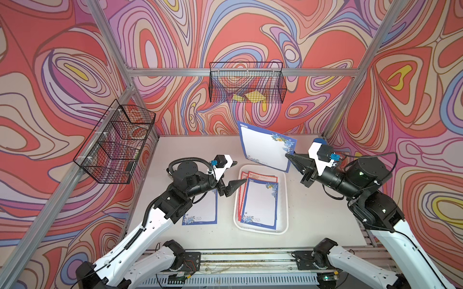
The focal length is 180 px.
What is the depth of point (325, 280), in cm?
72.0
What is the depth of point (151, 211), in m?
0.480
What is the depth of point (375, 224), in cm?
40.4
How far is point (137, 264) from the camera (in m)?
0.520
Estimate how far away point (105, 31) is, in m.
0.751
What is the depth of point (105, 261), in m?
0.401
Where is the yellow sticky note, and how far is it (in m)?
(254, 96), 0.926 m
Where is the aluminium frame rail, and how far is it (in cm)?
(131, 71), 89.0 cm
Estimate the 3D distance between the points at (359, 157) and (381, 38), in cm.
73.8
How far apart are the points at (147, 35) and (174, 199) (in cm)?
75.8
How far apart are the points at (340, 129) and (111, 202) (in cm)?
132.4
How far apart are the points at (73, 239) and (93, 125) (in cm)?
41.7
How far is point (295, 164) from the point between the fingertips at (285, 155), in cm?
3.9
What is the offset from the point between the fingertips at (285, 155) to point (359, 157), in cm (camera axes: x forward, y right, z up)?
-12.9, 13.1, -0.3
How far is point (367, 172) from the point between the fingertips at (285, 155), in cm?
20.4
